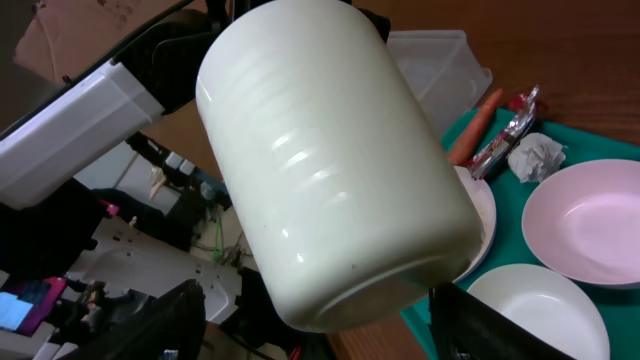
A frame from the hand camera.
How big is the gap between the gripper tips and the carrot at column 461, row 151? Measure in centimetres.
43.3 centimetres.
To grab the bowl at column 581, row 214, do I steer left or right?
Right.
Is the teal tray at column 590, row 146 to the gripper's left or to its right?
Right.
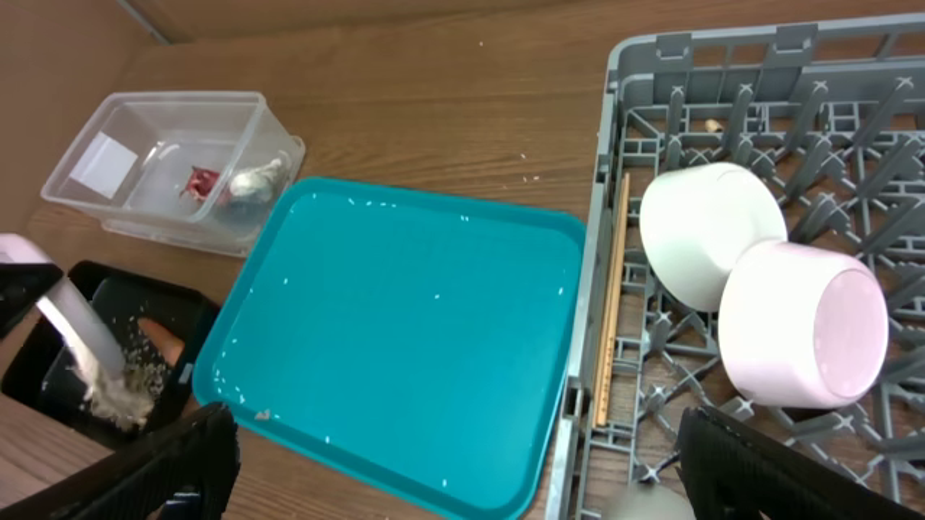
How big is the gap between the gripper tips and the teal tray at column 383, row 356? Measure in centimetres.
40.7 centimetres.
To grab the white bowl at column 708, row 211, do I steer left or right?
Right.
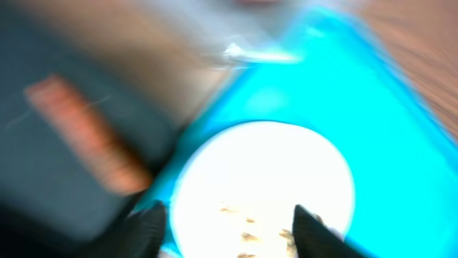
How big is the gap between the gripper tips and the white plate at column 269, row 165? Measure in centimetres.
16.1 centimetres.
